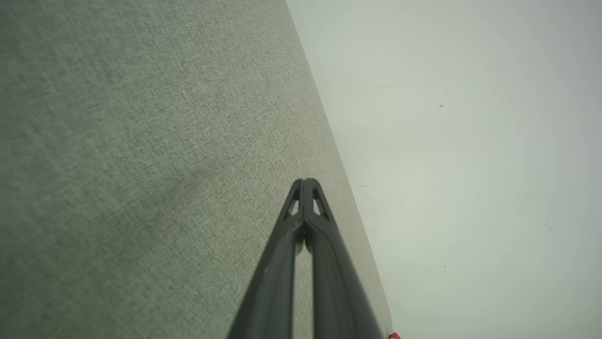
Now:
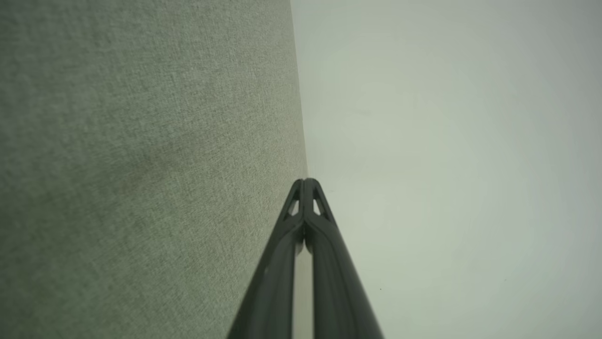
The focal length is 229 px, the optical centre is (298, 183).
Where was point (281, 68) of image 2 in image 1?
[287, 63]
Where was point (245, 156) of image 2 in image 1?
[269, 153]
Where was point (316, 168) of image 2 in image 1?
[348, 154]
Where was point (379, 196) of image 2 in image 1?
[425, 168]
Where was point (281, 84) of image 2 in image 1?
[290, 77]
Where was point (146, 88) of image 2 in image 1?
[162, 110]
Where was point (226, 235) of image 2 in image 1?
[267, 230]
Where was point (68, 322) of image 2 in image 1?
[140, 321]
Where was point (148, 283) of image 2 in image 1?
[203, 281]
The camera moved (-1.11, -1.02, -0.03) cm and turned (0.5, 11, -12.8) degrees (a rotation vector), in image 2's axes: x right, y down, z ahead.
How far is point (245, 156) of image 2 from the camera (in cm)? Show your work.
Same point in image 1: (269, 153)
Lens distortion: small
Corrected for the turn = (269, 153) rotated by (-0.5, -11, 12.8) degrees = (231, 143)
Disparity in x = 231 - 245 = -14 px
Pixels from centre = 231 - 298 = -67 px
Depth = (focal length * move right - pixels from centre * move ahead) / disparity = (229 * (-1.11) - (-67) * (-0.03)) / (-14) = (-254.19 - 2.01) / (-14) = -256.2 / (-14) = 18.3 cm
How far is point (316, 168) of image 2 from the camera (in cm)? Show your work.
Same point in image 1: (348, 154)
Lens distortion: small
Corrected for the turn = (348, 154) rotated by (-0.5, -11, 12.8) degrees = (308, 163)
Disparity in x = 308 - 316 = -8 px, too small to triangulate
Depth: about 61.8 cm
